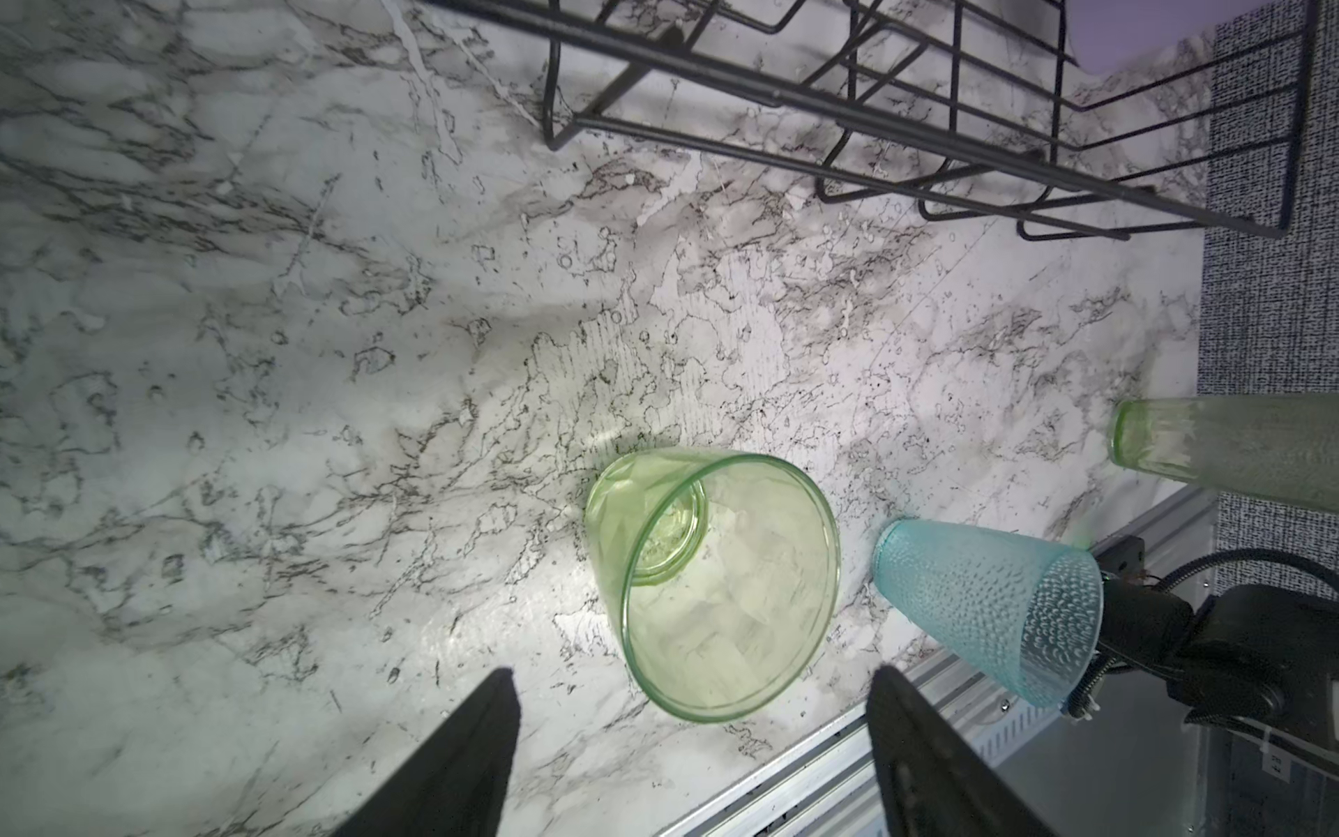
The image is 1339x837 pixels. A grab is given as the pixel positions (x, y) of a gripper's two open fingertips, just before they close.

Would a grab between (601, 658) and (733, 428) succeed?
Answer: Yes

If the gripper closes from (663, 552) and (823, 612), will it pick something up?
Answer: Yes

